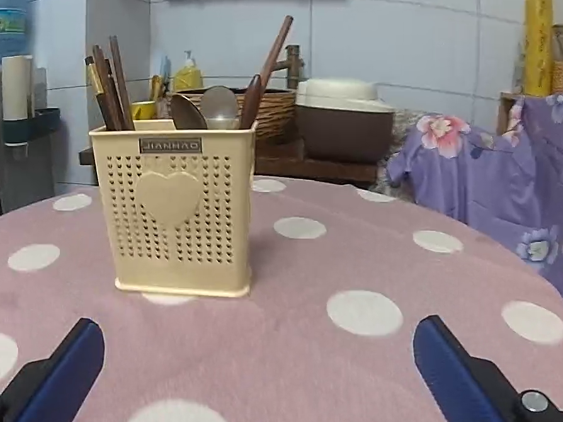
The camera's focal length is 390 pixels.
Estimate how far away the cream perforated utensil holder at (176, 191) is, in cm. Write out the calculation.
True size ≈ 13.3 cm
Edge pixels: (102, 204), (250, 210)
Size in pixels = √((250 − 102)² + (210 − 204)²) = 148 px
Depth = focal length × true size / size in pixels = 390 × 13.3 / 148 = 35.0 cm
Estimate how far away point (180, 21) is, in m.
1.277
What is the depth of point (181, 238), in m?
0.338
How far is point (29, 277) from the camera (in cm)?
36.9
